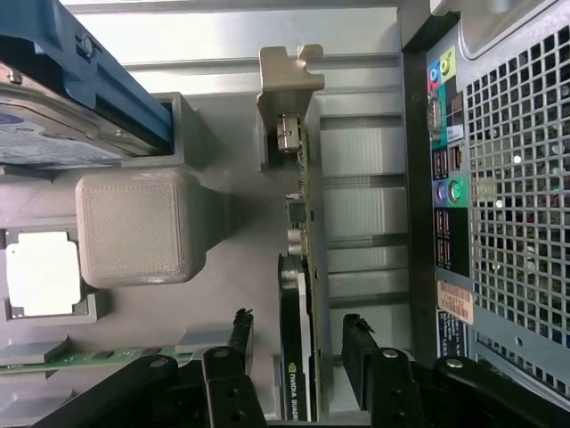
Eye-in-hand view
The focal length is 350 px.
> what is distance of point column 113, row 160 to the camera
About 19.2 centimetres.
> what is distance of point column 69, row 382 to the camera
About 22.1 centimetres.
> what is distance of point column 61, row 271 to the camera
About 20.4 centimetres.
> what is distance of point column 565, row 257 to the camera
About 12.1 centimetres.
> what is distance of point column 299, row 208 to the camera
About 15.1 centimetres.
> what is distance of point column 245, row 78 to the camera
About 22.9 centimetres.
